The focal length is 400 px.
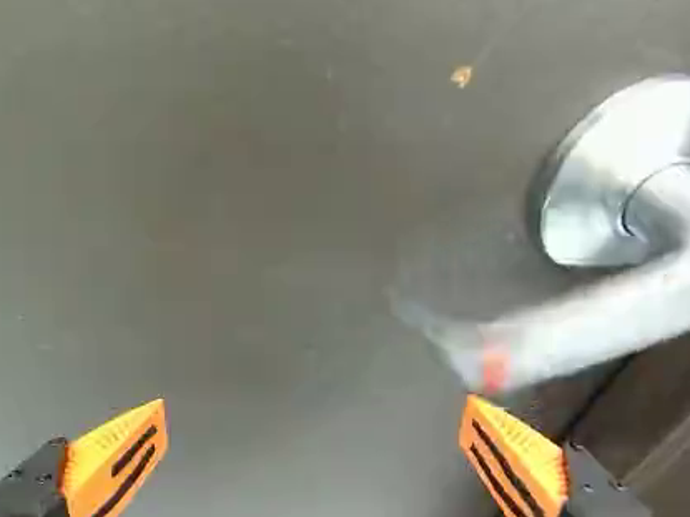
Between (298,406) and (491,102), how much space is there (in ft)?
0.561

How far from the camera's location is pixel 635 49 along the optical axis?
0.157 meters

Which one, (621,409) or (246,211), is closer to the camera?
(246,211)

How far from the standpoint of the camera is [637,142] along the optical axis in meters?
0.171

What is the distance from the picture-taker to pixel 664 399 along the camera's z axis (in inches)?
8.71

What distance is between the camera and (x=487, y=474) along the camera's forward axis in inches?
6.13

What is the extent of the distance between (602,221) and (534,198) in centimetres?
3.4

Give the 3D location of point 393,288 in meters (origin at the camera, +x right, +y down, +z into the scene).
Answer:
(0.022, 0.015, 0.188)

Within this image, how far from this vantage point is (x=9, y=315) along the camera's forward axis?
0.548 feet

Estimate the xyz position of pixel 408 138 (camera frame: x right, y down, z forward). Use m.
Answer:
(0.023, -0.043, 0.158)

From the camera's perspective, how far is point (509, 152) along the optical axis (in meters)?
0.167

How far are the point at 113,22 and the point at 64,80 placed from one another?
0.026m

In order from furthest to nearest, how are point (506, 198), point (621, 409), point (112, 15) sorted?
point (621, 409) → point (506, 198) → point (112, 15)

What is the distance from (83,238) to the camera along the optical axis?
0.156 meters

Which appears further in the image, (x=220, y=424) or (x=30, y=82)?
(x=220, y=424)

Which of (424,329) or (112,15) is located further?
(424,329)

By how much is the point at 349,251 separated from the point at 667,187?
12.4cm

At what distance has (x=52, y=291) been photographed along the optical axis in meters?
0.165

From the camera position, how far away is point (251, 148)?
0.496 feet

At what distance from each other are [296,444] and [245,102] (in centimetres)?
19.1

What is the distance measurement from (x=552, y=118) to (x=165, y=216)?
15.3 cm

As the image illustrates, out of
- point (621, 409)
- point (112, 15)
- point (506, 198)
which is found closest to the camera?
point (112, 15)

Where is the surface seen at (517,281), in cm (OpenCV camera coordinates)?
(8.1, 1.2, 19.7)
